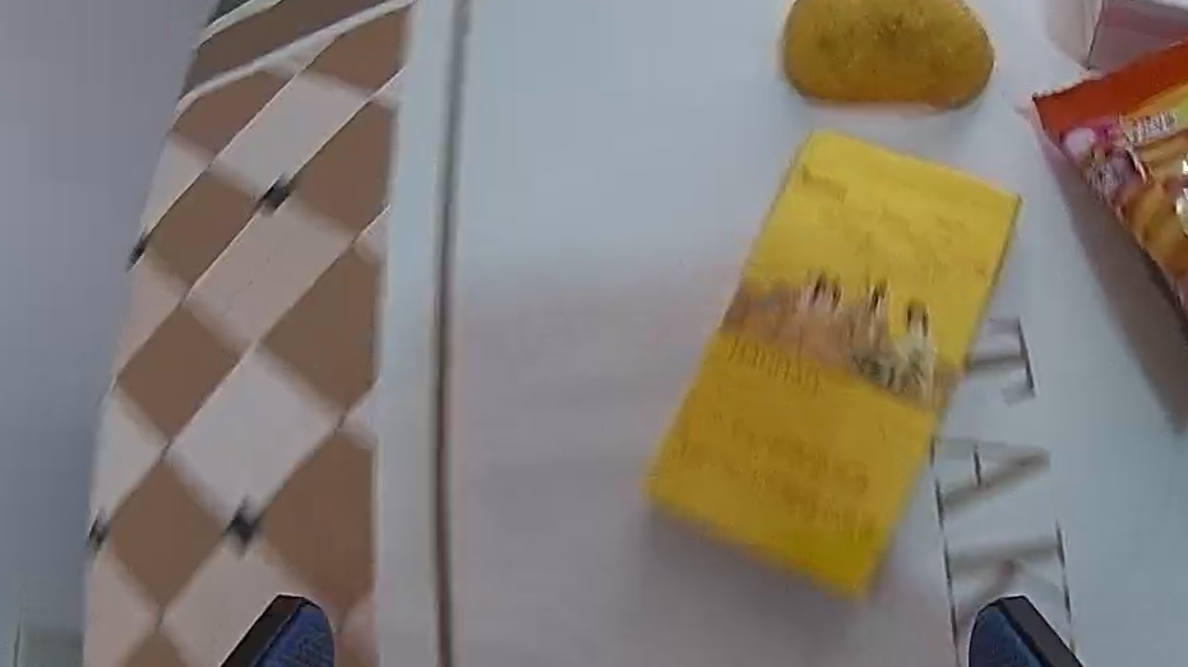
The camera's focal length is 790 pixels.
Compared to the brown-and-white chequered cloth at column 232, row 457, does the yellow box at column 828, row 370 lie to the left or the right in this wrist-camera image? right
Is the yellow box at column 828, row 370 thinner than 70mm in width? yes
